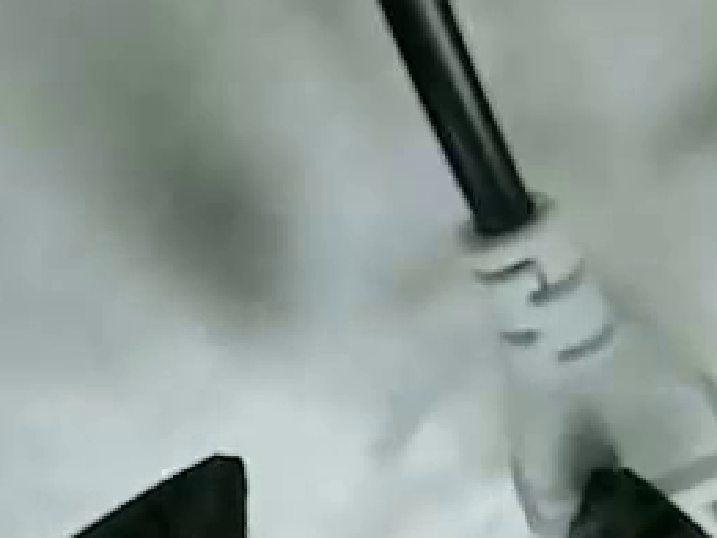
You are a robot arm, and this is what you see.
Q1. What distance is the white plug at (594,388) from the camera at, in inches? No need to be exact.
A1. 5 inches

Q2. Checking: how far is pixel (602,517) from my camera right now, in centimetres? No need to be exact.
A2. 12 centimetres

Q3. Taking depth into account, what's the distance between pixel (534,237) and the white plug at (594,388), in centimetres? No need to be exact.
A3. 2 centimetres

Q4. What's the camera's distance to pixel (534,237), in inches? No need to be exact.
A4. 5 inches

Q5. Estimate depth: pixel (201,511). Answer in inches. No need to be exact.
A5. 5 inches

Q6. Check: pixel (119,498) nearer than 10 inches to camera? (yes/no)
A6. Yes

